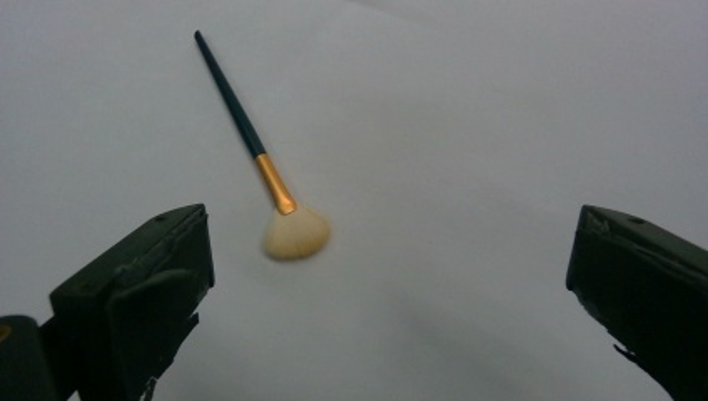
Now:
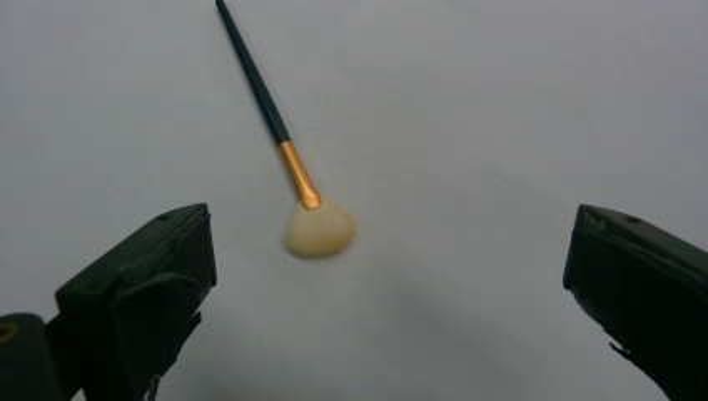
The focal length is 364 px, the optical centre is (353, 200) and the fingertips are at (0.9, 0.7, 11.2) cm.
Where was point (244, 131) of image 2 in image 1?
[222, 147]
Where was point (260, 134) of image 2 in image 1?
[236, 149]
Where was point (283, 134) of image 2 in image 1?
[258, 148]
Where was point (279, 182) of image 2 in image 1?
[256, 191]
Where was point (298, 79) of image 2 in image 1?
[272, 98]
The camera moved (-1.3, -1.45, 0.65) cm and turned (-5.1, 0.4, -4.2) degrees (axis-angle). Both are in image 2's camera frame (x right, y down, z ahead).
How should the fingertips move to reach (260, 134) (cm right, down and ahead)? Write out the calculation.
Same point in image 1: (236, 149)
Lens distortion: small
Without the rotation = (236, 149) rotated by (5.1, -0.4, 4.2) degrees = (236, 107)
Disparity in y = 107 - 134 = -27 px
Pixels from centre = 107 - 200 = -93 px
Depth = (focal length * move down - pixels from centre * move ahead) / disparity = (364 * (-1.45) - (-93) * 0.65) / (-27) = (-527.8 - (-60.45)) / (-27) = -467.35 / (-27) = 17.3 cm
Right of the camera = (x - centre x) * depth / focal length = (260 - 353) * 17.3 / 364 = -4.4 cm
Down from the camera = (y - centre y) * depth / focal length = (134 - 200) * 17.3 / 364 = -3.1 cm
From the fingertips = (right, down, depth) - fingertips = (-4.4, -3.1, 17.3) - (0.9, 0.7, 11.2) = (-5.3, -3.8, 6.1) cm
Would closing now pinch that exact spot? no
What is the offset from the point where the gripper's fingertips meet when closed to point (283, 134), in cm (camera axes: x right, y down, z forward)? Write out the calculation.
Same point in image 1: (258, 148)
Lens distortion: small
Without the rotation = (258, 148) rotated by (5.1, -0.4, 4.2) degrees = (259, 107)
Disparity in y = 107 - 134 = -27 px
Pixels from centre = 107 - 200 = -93 px
Depth = (focal length * move down - pixels from centre * move ahead) / disparity = (364 * (-1.45) - (-93) * 0.65) / (-27) = (-527.8 - (-60.45)) / (-27) = -467.35 / (-27) = 17.3 cm
Right of the camera = (x - centre x) * depth / focal length = (283 - 353) * 17.3 / 364 = -3.3 cm
Down from the camera = (y - centre y) * depth / focal length = (134 - 200) * 17.3 / 364 = -3.1 cm
From the fingertips = (right, down, depth) - fingertips = (-3.3, -3.1, 17.3) - (0.9, 0.7, 11.2) = (-4.2, -3.8, 6.1) cm
Would closing now pinch that exact spot? no
